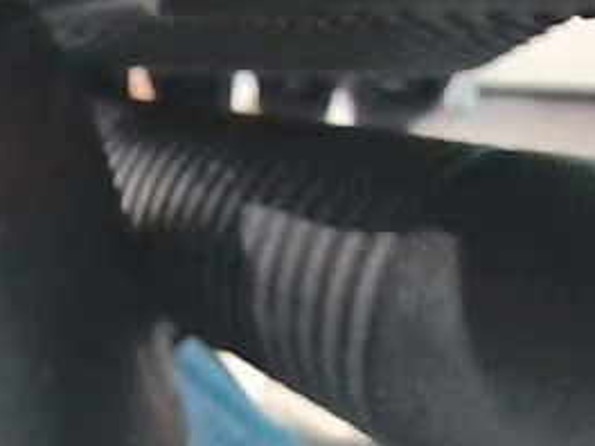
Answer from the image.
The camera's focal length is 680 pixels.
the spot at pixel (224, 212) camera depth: 8.6 cm.
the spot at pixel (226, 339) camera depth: 8.7 cm.
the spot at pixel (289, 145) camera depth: 8.9 cm.
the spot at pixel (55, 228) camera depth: 6.9 cm.
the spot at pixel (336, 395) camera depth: 7.9 cm.
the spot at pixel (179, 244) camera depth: 8.7 cm.
